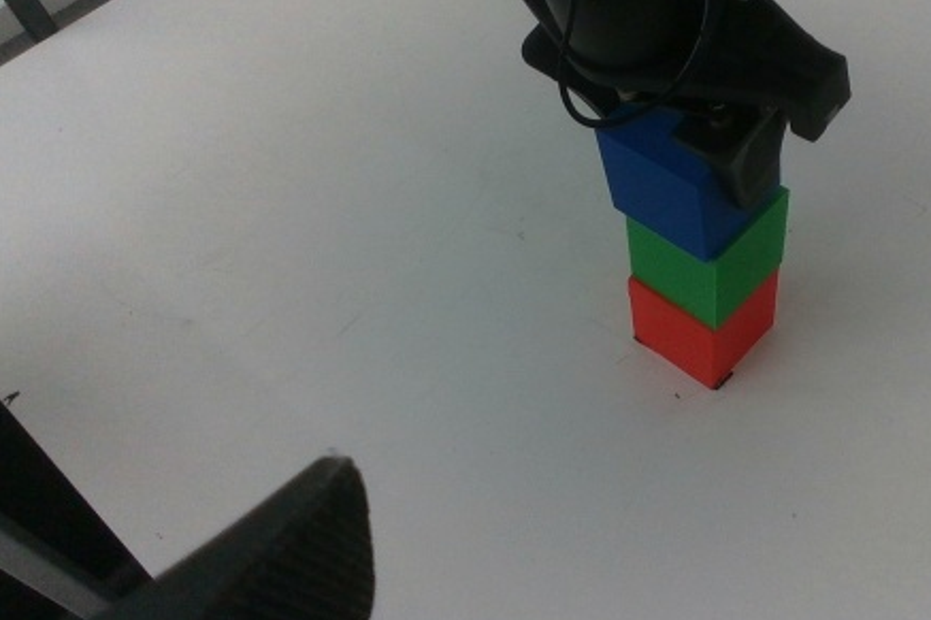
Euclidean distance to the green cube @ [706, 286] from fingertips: 0.283 meters
